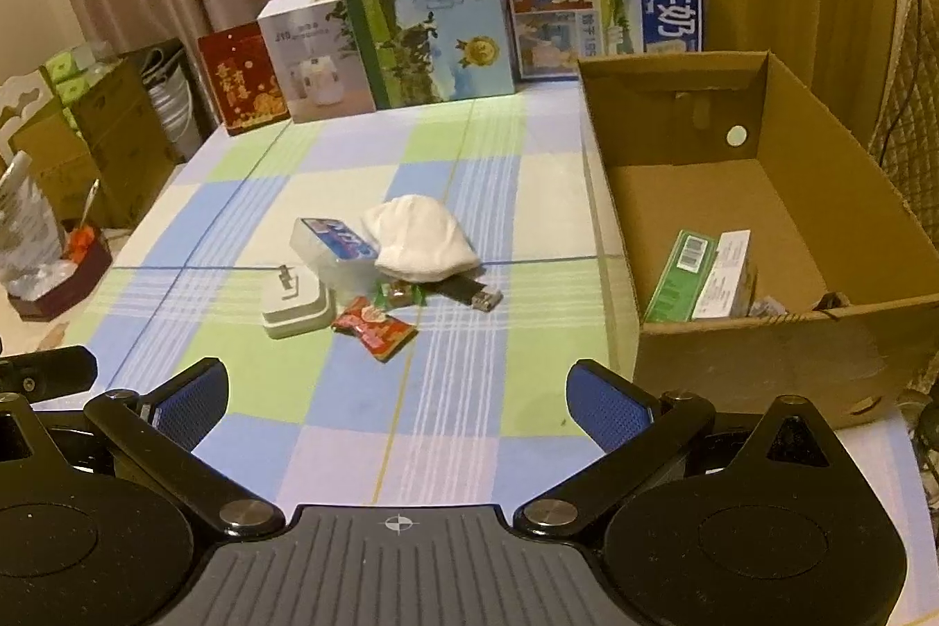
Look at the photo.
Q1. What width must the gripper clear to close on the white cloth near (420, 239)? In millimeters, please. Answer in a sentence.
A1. The real-world width of the white cloth near (420, 239) is close to 76 mm.

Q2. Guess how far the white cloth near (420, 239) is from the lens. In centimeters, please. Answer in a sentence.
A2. The white cloth near (420, 239) appears at a camera distance of 45.4 cm.

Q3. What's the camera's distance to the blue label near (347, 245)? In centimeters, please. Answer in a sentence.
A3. The blue label near (347, 245) is at a depth of 47.0 cm.

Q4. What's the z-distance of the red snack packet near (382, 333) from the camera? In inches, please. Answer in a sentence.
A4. The red snack packet near (382, 333) has a depth from the camera of 16.5 in.

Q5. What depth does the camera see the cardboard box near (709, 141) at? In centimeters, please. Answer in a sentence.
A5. The estimated depth of the cardboard box near (709, 141) from the camera is 47.7 cm.

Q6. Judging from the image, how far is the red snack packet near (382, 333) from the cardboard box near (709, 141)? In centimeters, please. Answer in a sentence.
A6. The segment joining the red snack packet near (382, 333) and the cardboard box near (709, 141) has a length of 39.4 cm.

